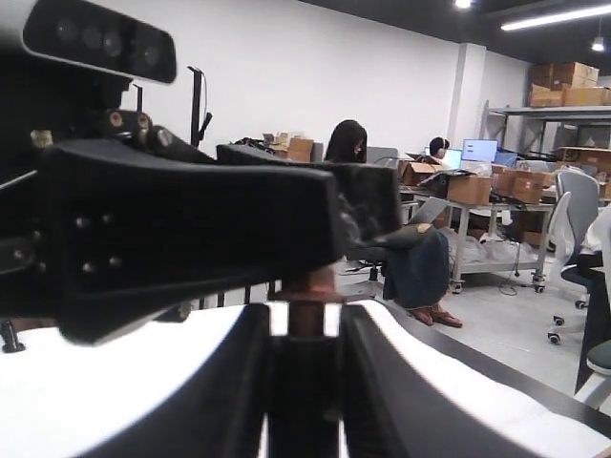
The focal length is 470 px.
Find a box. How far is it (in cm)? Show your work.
Position in the image: (472, 190)
Edge pixels: (467, 203), (471, 176)
Size in the image = √((471 − 467)² + (203 − 176)²) = 27 px
Physical size ≈ 20.6 cm
Distance from the camera = focal length × physical size / size in the image = 470 × 20.6 / 27 = 358.6 cm
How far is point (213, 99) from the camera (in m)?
4.70
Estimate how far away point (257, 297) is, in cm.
287.5
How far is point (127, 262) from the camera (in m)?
0.12
